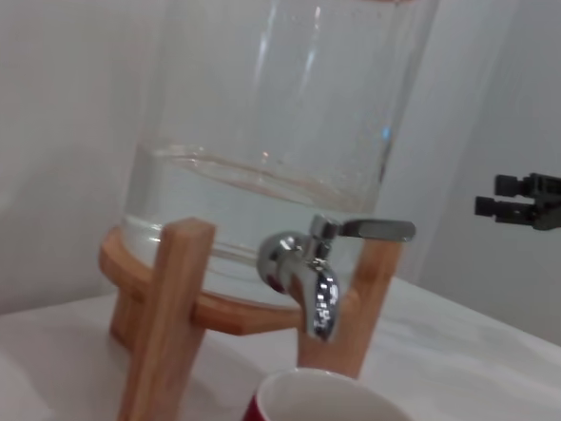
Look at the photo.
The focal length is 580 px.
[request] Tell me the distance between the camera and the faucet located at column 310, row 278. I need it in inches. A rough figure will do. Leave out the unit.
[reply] 11
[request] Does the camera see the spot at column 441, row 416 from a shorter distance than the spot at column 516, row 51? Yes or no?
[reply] Yes.
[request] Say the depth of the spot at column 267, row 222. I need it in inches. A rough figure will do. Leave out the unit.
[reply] 12
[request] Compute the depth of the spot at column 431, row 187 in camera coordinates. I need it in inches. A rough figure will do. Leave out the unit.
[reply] 49
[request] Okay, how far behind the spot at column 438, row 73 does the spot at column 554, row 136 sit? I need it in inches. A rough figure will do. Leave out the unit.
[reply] 7
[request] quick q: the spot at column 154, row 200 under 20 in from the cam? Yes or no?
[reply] Yes.
